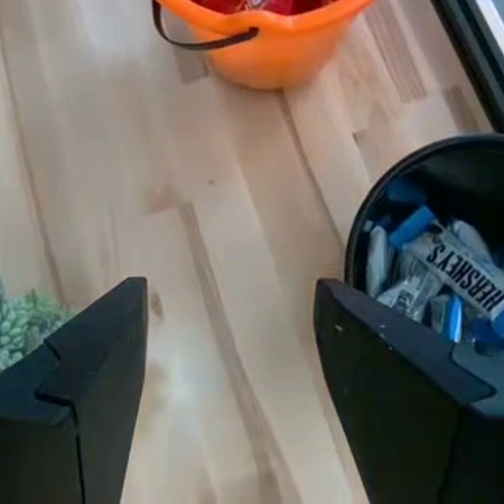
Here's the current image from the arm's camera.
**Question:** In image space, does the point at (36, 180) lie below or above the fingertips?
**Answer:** The point at (36, 180) appears above the fingertips in the image.

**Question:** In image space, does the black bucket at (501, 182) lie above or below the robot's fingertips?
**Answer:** The black bucket at (501, 182) appears above the robot's fingertips in the photo.

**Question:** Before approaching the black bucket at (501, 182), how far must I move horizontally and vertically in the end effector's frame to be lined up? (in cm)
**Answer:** Shift 15.9 cm to the right and 2.2 cm down.

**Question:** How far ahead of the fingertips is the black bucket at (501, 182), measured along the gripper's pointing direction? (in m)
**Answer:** 0.176 m from the fingertips.

